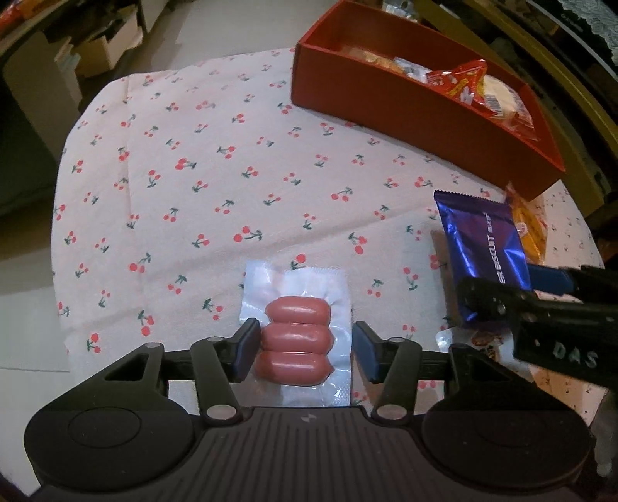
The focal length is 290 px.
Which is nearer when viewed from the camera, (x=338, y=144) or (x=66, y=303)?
(x=66, y=303)

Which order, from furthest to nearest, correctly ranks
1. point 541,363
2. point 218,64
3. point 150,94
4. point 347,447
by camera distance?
1. point 218,64
2. point 150,94
3. point 541,363
4. point 347,447

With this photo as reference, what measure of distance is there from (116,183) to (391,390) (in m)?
0.235

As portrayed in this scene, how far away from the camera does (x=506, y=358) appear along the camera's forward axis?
16.6 cm

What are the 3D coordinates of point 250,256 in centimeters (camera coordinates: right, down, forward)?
(-3.8, -0.2, 18.6)

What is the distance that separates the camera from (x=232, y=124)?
0.751 feet

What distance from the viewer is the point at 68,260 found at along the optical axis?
6.37 inches

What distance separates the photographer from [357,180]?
22.3 cm

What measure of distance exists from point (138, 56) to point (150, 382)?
3.658 ft

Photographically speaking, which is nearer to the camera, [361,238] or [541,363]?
[541,363]

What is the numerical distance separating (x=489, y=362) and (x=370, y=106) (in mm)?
225

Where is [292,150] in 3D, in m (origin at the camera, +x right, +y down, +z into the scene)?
(-0.013, -0.090, 0.226)

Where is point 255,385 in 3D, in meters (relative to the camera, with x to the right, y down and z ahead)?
(-0.031, 0.073, 0.155)

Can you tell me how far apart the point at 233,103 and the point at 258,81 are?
4.6 cm

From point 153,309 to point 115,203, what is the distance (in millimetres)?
93

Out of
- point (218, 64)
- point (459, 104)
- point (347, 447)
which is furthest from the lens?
point (218, 64)

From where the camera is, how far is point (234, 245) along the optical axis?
0.615 feet

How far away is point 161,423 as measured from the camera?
5.1 cm

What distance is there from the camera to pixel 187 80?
0.241m

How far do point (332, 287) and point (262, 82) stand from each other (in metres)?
0.233

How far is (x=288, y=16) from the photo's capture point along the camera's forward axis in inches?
35.17

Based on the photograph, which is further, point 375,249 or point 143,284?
point 375,249

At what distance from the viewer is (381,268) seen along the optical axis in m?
0.198
